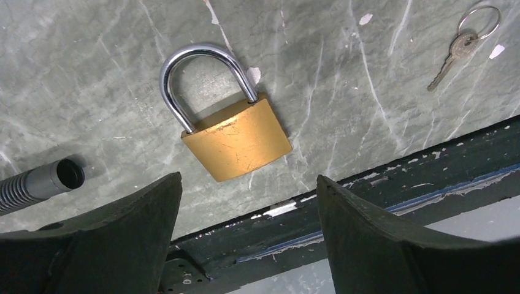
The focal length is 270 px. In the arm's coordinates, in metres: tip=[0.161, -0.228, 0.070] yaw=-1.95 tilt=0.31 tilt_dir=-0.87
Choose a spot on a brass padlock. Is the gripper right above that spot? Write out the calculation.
Brass padlock: at (237, 141)
Going straight down, the gripper lands at: (241, 136)
Offset right in the image ≈ -0.003 m
Offset up in the image ≈ -0.003 m
Image right, in the arm's axes = (cos(yaw), sin(yaw)) = (cos(-1.95), sin(-1.95)) = (-0.370, -0.929)
Image up, in the arm's axes = (-sin(yaw), cos(yaw)) = (0.929, -0.370)
Move = offset right * image right + offset up * image up = -0.003 * (-0.370, -0.929) + (-0.003) * (0.929, -0.370) = (-0.002, 0.004) m
Goal = tip + move = (0.161, -0.228) + (-0.002, 0.004) = (0.159, -0.224) m
Distance to move = sqrt((-0.002)^2 + 0.004^2) = 0.004 m
Lined up (within 0.02 m)? 0.004 < 0.02, so yes
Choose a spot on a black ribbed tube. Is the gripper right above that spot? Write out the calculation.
Black ribbed tube: at (56, 177)
Going straight down, the gripper lands at: (241, 136)
Offset right in the image ≈ -0.130 m
Offset up in the image ≈ -0.022 m
Image right, in the arm's axes = (cos(yaw), sin(yaw)) = (cos(-1.95), sin(-1.95)) = (-0.370, -0.929)
Image up, in the arm's axes = (-sin(yaw), cos(yaw)) = (0.929, -0.370)
Move = offset right * image right + offset up * image up = -0.130 * (-0.370, -0.929) + (-0.022) * (0.929, -0.370) = (0.028, 0.129) m
Goal = tip + move = (0.161, -0.228) + (0.028, 0.129) = (0.189, -0.099) m
Distance to move = sqrt(0.028^2 + 0.129^2) = 0.132 m
Lined up (within 0.02 m)? 0.132 >= 0.02, so no
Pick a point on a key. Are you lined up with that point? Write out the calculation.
Key: at (463, 46)
Going straight down, the gripper lands at: (241, 136)
Offset right in the image ≈ 0.156 m
Offset up in the image ≈ 0.055 m
Image right, in the arm's axes = (cos(yaw), sin(yaw)) = (cos(-1.95), sin(-1.95)) = (-0.370, -0.929)
Image up, in the arm's axes = (-sin(yaw), cos(yaw)) = (0.929, -0.370)
Move = offset right * image right + offset up * image up = 0.156 * (-0.370, -0.929) + 0.055 * (0.929, -0.370) = (-0.007, -0.165) m
Goal = tip + move = (0.161, -0.228) + (-0.007, -0.165) = (0.154, -0.393) m
Distance to move = sqrt((-0.007)^2 + (-0.165)^2) = 0.165 m
Lined up (within 0.02 m)? 0.165 >= 0.02, so no
